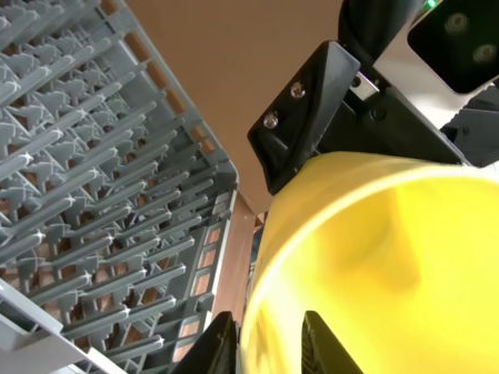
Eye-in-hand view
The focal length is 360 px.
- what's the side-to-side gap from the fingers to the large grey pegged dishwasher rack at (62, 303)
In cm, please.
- left: 21.4 cm
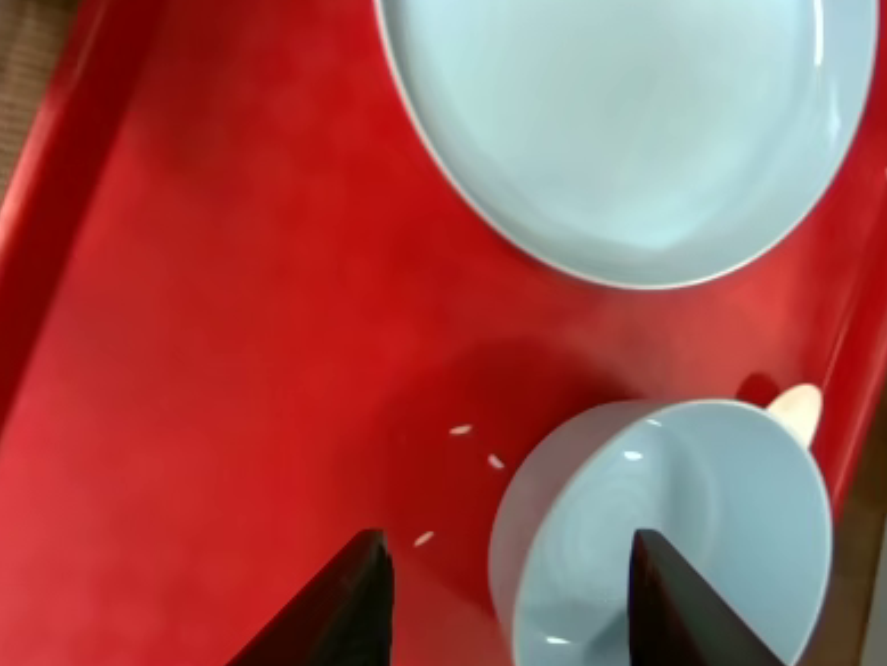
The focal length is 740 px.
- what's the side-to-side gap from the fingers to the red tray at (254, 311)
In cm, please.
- left: 7.3 cm
